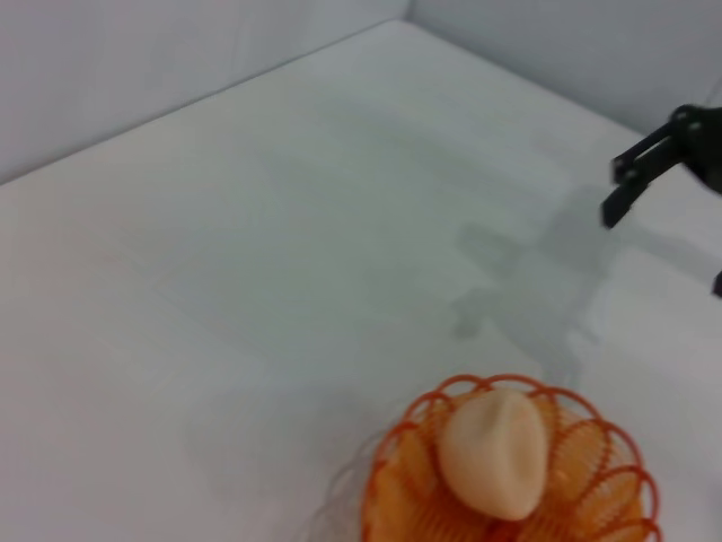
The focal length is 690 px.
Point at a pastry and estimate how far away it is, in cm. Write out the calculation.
Pixel: (494, 451)
Endpoints: (438, 454), (547, 454)
Span in pixels = 547 - 438 = 109 px
Real span: about 5.2 cm
Depth = focal length * real span / span in pixels = 690 * 5.2 / 109 = 32.9 cm
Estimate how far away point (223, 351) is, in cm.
40.3
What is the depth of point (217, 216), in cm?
49.4
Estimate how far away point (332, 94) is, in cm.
68.9
